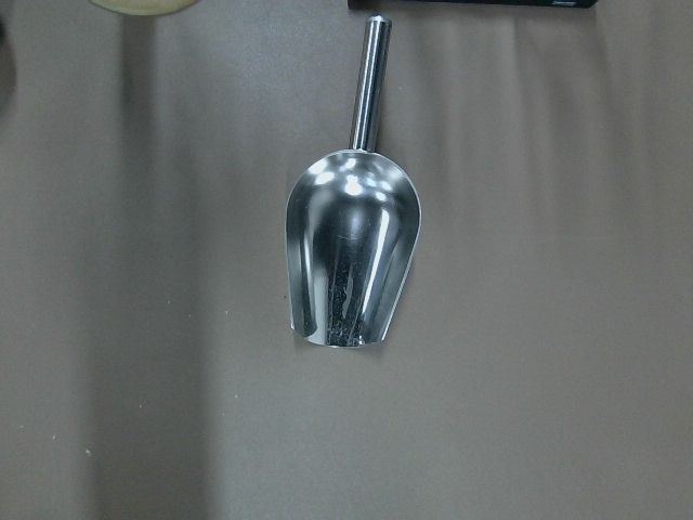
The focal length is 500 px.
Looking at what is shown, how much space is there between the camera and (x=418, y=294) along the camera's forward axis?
0.397 metres

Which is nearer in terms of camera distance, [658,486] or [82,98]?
[82,98]

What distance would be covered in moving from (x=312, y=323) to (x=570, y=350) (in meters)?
0.210

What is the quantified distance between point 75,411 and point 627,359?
43.2cm

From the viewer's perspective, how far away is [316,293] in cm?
36.6

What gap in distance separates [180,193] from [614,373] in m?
0.375

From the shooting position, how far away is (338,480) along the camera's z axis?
1.253 ft

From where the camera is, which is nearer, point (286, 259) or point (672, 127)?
point (286, 259)

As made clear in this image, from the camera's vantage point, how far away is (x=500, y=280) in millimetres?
403

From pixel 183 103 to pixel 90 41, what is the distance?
8.5 centimetres

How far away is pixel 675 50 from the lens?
16.90 inches

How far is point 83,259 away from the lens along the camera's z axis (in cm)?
37.4

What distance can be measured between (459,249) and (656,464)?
238mm

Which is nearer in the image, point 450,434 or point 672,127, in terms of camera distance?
point 450,434

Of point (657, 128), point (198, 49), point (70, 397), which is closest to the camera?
point (70, 397)

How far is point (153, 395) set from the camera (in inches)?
14.67

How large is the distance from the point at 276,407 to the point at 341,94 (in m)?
0.250

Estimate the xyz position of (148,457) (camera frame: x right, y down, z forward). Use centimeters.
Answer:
(-14.7, 14.7, 37.0)

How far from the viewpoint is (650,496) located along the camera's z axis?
404 mm

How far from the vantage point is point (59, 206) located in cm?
37.4

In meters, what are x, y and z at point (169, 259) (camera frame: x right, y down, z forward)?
(-0.135, 0.001, 0.380)

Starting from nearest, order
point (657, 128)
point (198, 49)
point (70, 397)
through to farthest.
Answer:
point (70, 397) → point (198, 49) → point (657, 128)

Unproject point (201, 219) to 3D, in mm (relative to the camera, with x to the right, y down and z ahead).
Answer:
(-112, -30, 384)
